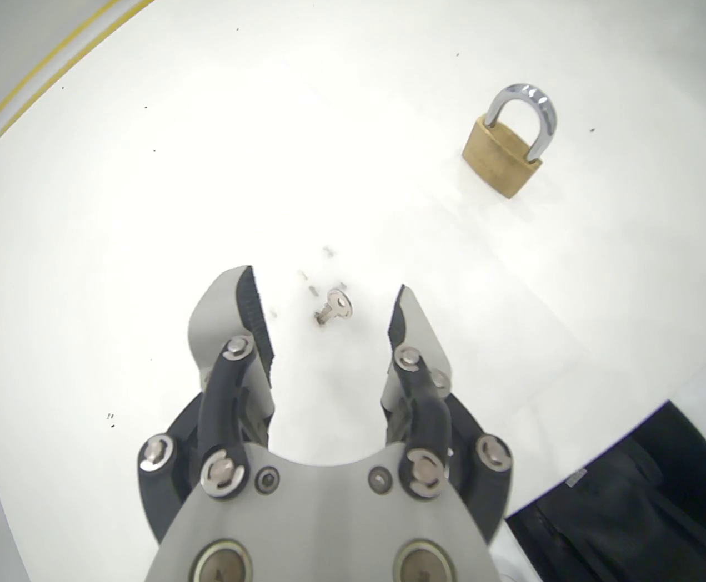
distance from the spot at column 407, row 161 to the spot at column 419, row 71 (cm): 8.2
dist the spot at column 498, row 180 to the spot at column 613, row 288 (cm): 9.5
the spot at column 354, row 44 camera distance (cm): 21.7
lens-to-spot at column 498, row 180 distance (cm): 17.2
the spot at column 613, row 288 vs the spot at column 142, row 52 farther: spot at column 142, row 52
lens-to-spot at column 331, row 369 distance (cm): 16.8
